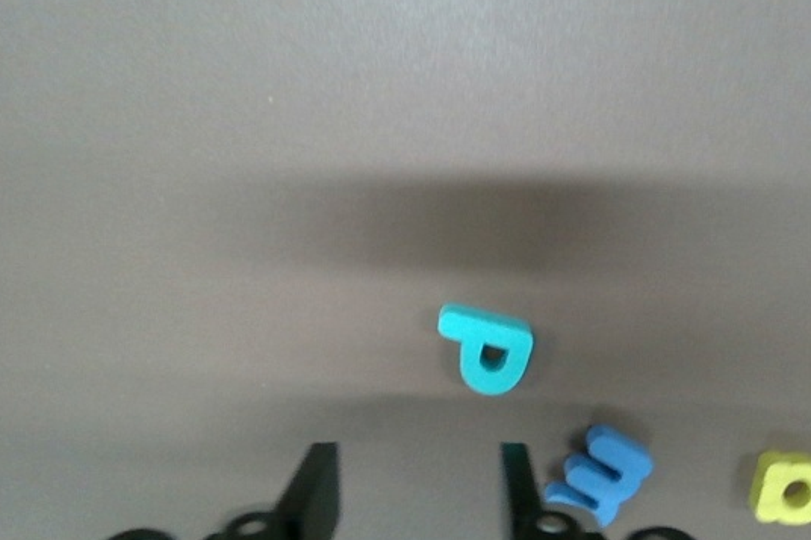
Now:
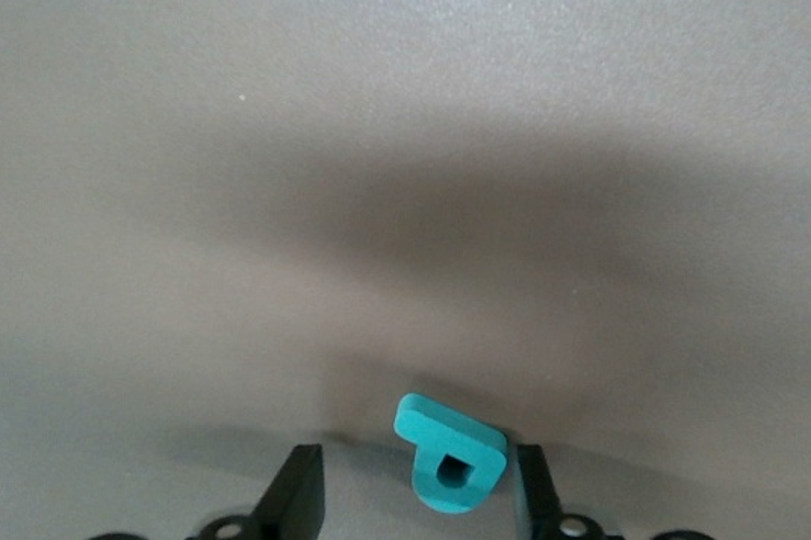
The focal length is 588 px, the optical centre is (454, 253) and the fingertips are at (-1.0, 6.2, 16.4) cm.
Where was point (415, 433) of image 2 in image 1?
[457, 330]
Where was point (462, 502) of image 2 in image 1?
[502, 382]
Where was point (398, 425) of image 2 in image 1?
[442, 327]
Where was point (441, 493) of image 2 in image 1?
[483, 375]
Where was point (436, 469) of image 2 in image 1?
[478, 357]
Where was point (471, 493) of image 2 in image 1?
[508, 374]
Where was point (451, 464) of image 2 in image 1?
[489, 351]
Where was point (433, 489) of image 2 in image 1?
[478, 378]
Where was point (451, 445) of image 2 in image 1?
[488, 335]
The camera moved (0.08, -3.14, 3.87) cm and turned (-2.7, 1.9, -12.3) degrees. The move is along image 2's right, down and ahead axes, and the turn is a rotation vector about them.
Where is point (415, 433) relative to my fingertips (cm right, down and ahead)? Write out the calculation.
Match in image 1: (457, 330)
Lens distortion: small
Corrected for the turn = (457, 330) rotated by (2.7, -1.9, 12.3) degrees = (424, 299)
Shift in y = 299 − 433 = -134 px
Pixels from centre = 299 − 253 = 46 px
Depth = (focal length × move down − pixels from centre × move ahead) ÷ shift = (588 × (-3.14) − 46 × 3.87) ÷ (-134) = (-1846.32 − 178.02) ÷ (-134) = -2024.34 ÷ (-134) = 15.1 cm
Right of the camera = (x − centre x) × depth ÷ focal length = (415 − 454) × 15.1 ÷ 588 = -1.0 cm
Down from the camera = (y − centre y) × depth ÷ focal length = (433 − 253) × 15.1 ÷ 588 = 4.6 cm
Offset = (right, down, depth) − fingertips = (-1.0, 4.6, 15.1) − (-1.0, 6.2, 16.4) = (0.0, -1.6, -1.3) cm
Between the fingers? maybe
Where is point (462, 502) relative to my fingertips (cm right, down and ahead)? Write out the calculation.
Match in image 1: (502, 382)
Lens distortion: small
Corrected for the turn = (502, 382) rotated by (2.7, -1.9, 12.3) degrees = (457, 358)
Shift in y = 358 − 502 = -144 px
Pixels from centre = 358 − 253 = 105 px
Depth = (focal length × move down − pixels from centre × move ahead) ÷ shift = (588 × (-3.14) − 105 × 3.87) ÷ (-144) = (-1846.32 − 406.35) ÷ (-144) = -2252.67 ÷ (-144) = 15.6 cm
Right of the camera = (x − centre x) × depth ÷ focal length = (462 − 454) × 15.6 ÷ 588 = 0.2 cm
Down from the camera = (y − centre y) × depth ÷ focal length = (502 − 253) × 15.6 ÷ 588 = 6.6 cm
Offset = (right, down, depth) − fingertips = (0.2, 6.6, 15.6) − (-1.0, 6.2, 16.4) = (1.2, 0.4, -0.8) cm
Between the fingers? yes
